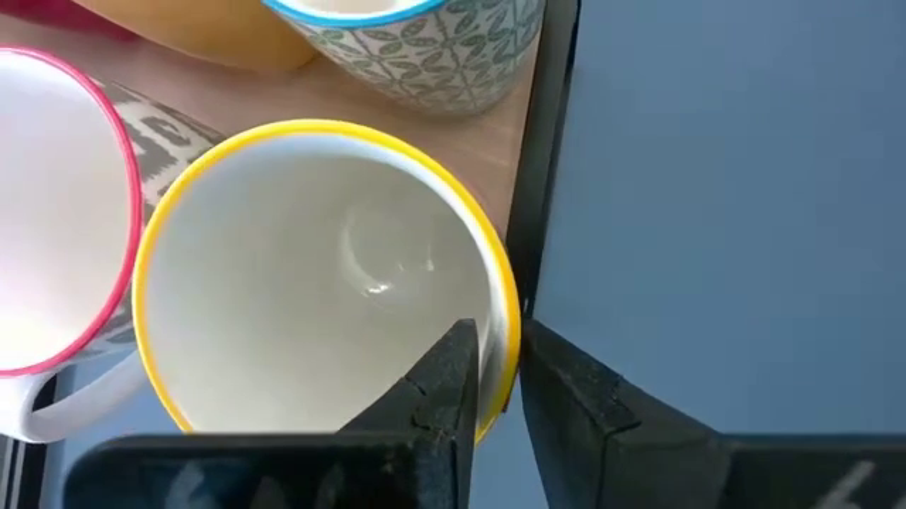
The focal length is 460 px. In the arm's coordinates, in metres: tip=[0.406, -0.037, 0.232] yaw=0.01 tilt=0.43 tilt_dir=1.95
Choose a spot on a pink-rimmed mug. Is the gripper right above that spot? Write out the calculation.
Pink-rimmed mug: pixel (55, 226)
Going straight down, the gripper lands at: (523, 299)
Offset right in the image ≈ -0.135 m
Offset up in the image ≈ 0.030 m
Image right, in the arm's axes = (cos(yaw), sin(yaw)) = (cos(0.01), sin(0.01)) = (1.000, 0.010)
Image up, in the arm's axes = (-sin(yaw), cos(yaw)) = (-0.010, 1.000)
Move = offset right × image right + offset up × image up = -0.135 × (1.000, 0.010) + 0.030 × (-0.010, 1.000) = (-0.135, 0.029) m
New position = tip + move = (0.406, -0.037) + (-0.135, 0.029) = (0.271, -0.008) m
Length of the move = √((-0.135)² + 0.029²) = 0.138 m
Lined up (within 0.02 m)? 0.138 ≥ 0.02, so no
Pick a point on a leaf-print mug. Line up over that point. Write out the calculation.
Leaf-print mug: pixel (425, 50)
Going straight down, the gripper lands at: (523, 299)
Offset right in the image ≈ -0.019 m
Offset up in the image ≈ 0.075 m
Image right, in the arm's axes = (cos(yaw), sin(yaw)) = (cos(0.01), sin(0.01)) = (1.000, 0.010)
Image up, in the arm's axes = (-sin(yaw), cos(yaw)) = (-0.010, 1.000)
Move = offset right × image right + offset up × image up = -0.019 × (1.000, 0.010) + 0.075 × (-0.010, 1.000) = (-0.020, 0.075) m
New position = tip + move = (0.406, -0.037) + (-0.020, 0.075) = (0.386, 0.038) m
Length of the move = √((-0.020)² + 0.075²) = 0.078 m
Lined up before the move (within 0.02 m)? 0.078 ≥ 0.02, so no
